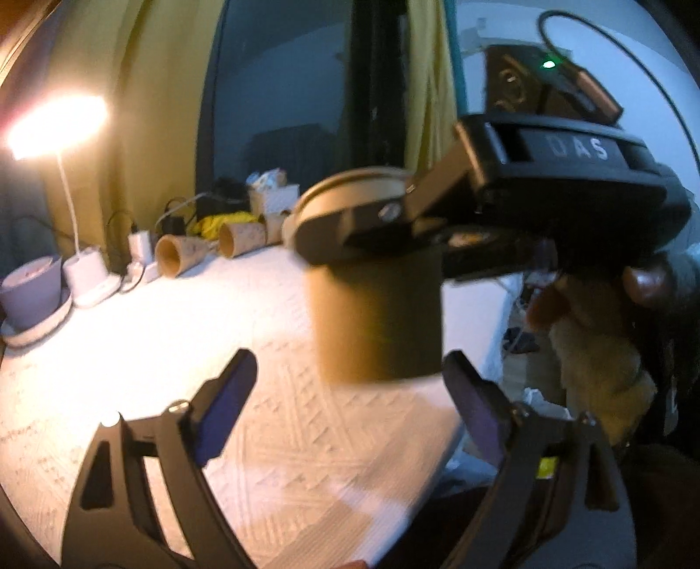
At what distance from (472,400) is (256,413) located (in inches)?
6.42

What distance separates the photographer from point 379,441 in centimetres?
16.5

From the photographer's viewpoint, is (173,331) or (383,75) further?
(383,75)

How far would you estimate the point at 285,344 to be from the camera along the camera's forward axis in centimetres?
26.6

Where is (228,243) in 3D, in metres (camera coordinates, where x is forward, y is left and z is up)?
(0.491, 0.235, 0.079)

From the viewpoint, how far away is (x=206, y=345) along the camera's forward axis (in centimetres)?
25.3

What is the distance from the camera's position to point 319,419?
7.24 inches

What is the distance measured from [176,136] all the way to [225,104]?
7.97 inches

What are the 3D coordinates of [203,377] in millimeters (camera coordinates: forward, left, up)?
(210, 132, -86)

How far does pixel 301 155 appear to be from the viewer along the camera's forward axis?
863mm

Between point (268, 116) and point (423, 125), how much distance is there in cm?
71.2

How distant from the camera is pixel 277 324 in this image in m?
0.299

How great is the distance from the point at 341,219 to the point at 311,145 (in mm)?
960

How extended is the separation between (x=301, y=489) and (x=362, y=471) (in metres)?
0.041

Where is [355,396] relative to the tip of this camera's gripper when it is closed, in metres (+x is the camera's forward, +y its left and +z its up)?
(0.076, -0.007, -0.058)

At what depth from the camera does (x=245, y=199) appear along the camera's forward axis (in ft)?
2.144

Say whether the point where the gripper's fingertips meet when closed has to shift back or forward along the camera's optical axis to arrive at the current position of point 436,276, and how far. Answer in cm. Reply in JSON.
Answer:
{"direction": "back", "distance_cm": 3.9}

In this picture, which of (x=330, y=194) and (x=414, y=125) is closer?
(x=330, y=194)

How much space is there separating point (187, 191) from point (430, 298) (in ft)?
1.937

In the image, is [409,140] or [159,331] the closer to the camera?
[159,331]

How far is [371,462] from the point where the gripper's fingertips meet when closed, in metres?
0.088

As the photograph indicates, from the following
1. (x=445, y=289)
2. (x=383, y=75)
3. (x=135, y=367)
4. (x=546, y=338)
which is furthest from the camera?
(x=546, y=338)

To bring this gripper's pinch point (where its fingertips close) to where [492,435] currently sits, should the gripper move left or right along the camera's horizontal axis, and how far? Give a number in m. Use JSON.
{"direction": "right", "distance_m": 0.047}

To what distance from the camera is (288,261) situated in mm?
477

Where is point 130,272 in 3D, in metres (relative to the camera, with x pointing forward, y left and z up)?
(0.383, 0.408, 0.020)

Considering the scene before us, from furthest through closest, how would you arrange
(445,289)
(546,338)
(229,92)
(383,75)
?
(546,338) → (383,75) → (229,92) → (445,289)

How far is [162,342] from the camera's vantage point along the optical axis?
9.72 inches
